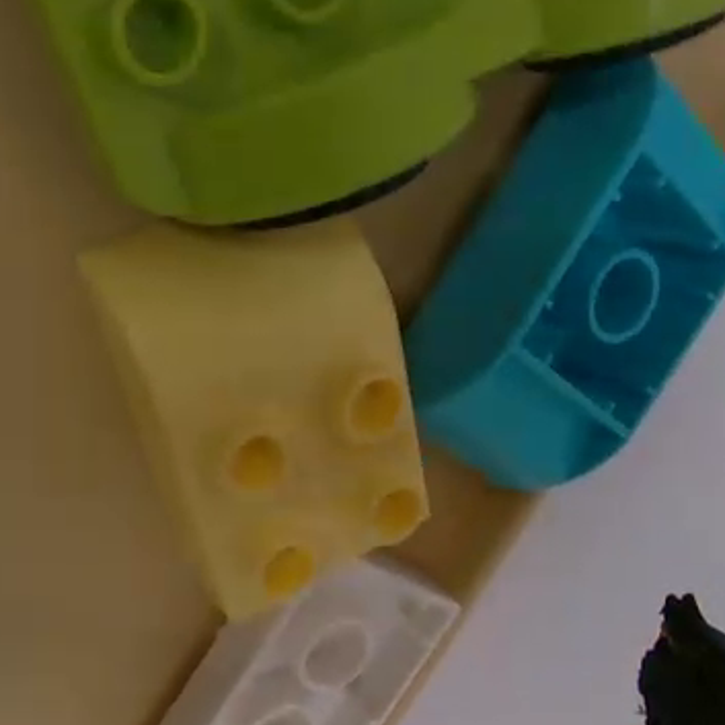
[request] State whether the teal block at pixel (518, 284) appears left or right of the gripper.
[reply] right
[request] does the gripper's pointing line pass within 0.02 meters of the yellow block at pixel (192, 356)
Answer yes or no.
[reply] no
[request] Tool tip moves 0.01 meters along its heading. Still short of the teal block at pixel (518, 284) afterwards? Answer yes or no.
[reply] yes
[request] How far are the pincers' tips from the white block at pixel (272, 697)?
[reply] 0.032 meters
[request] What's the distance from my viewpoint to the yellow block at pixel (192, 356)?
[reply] 0.091 meters
